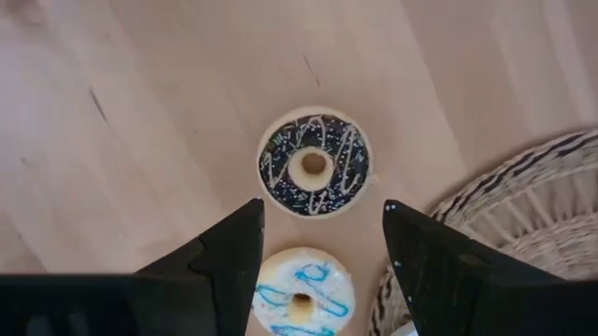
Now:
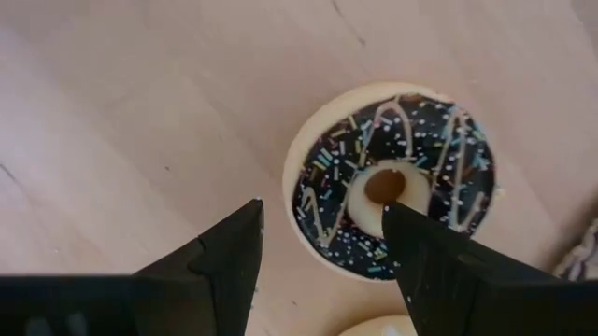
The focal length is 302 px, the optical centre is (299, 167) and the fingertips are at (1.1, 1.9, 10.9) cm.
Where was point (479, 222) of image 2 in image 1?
[357, 191]
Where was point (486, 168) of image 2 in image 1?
[361, 161]
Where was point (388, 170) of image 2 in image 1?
[315, 152]
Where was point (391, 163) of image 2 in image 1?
[314, 149]
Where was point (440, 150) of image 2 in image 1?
[339, 146]
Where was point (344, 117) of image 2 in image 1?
[293, 119]
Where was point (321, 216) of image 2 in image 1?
[273, 169]
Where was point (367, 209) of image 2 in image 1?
[298, 171]
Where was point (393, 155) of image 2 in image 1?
[315, 144]
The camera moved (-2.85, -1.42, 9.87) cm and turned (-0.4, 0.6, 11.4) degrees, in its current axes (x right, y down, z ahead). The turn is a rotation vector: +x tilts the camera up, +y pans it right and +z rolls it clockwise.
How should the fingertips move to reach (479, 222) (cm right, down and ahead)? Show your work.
Same point in image 1: (357, 191)
Lens distortion: small
Without the rotation = (357, 191) rotated by (0.4, -0.6, -11.4) degrees = (357, 177)
Parallax in x = 357 - 479 = -122 px
Pixels from centre = 357 - 299 = 58 px
Depth = (focal length * move right - pixels from centre * move ahead) / parallax = (302 * (-2.85) - 58 * 9.87) / (-122) = (-860.7 - 572.46) / (-122) = -1433.16 / (-122) = 11.7 cm
Right of the camera = (x - centre x) * depth / focal length = (479 - 299) * 11.7 / 302 = 7.0 cm
Down from the camera = (y - centre y) * depth / focal length = (222 - 167) * 11.7 / 302 = 2.1 cm
From the fingertips = (right, down, depth) - fingertips = (7.0, 2.1, 11.7) - (1.1, 1.9, 10.9) = (5.9, 0.2, 0.8) cm
Would the fingertips close on that exact spot? no
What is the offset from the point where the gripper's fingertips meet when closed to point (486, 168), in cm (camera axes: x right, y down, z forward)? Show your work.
Same point in image 1: (361, 161)
Lens distortion: small
Without the rotation = (361, 161) rotated by (0.4, -0.6, -11.4) degrees = (355, 147)
Parallax in x = 355 - 486 = -131 px
Pixels from centre = 355 - 299 = 56 px
Depth = (focal length * move right - pixels from centre * move ahead) / parallax = (302 * (-2.85) - 56 * 9.87) / (-131) = (-860.7 - 552.72) / (-131) = -1413.42 / (-131) = 10.8 cm
Right of the camera = (x - centre x) * depth / focal length = (486 - 299) * 10.8 / 302 = 6.7 cm
Down from the camera = (y - centre y) * depth / focal length = (168 - 167) * 10.8 / 302 = 0.0 cm
From the fingertips = (right, down, depth) - fingertips = (6.7, 0.0, 10.8) - (1.1, 1.9, 10.9) = (5.6, -1.9, -0.1) cm
Would the fingertips close on that exact spot? no
